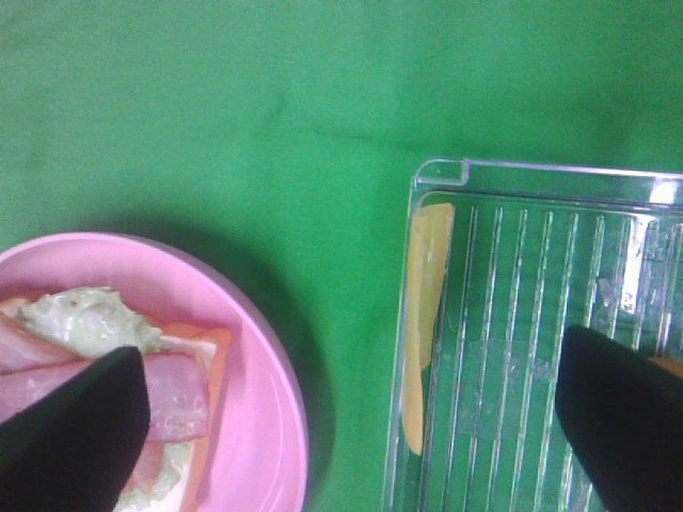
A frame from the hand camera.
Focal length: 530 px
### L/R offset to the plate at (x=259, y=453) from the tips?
For the plate at (x=259, y=453): 4.0 cm to the left.

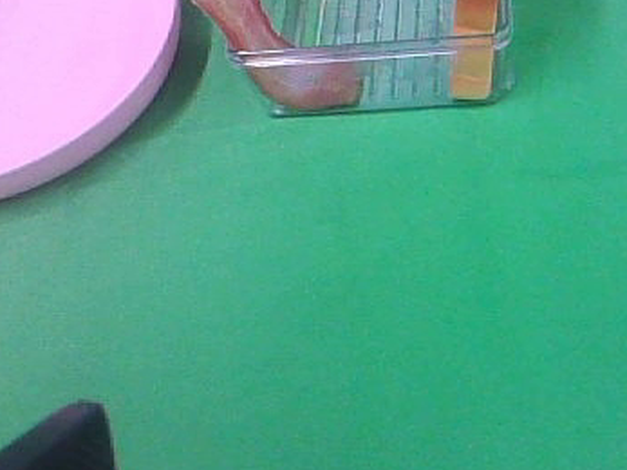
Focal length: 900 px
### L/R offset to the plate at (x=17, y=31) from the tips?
For the plate at (x=17, y=31): 21.1 cm to the left.

